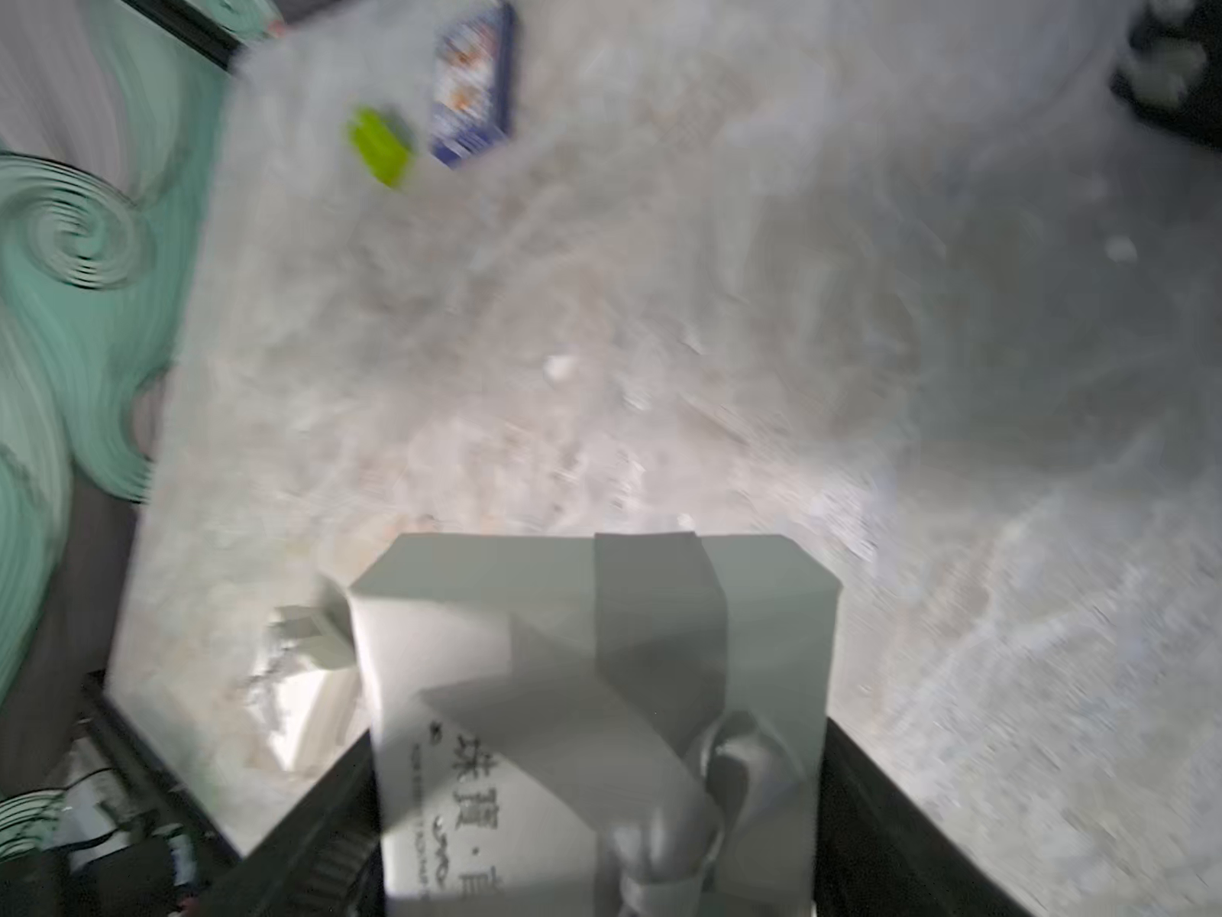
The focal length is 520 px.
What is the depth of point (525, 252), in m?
0.346
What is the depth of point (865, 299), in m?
0.234
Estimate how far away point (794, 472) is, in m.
0.239
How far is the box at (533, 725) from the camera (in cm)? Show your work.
Physical size ≈ 6.8 cm
Edge pixels: (371, 726), (825, 724)
Size in pixels = √((825 − 371)² + (726 − 724)²) = 454 px
Distance = focal length × physical size / size in pixels = 520 × 6.8 / 454 = 7.8 cm
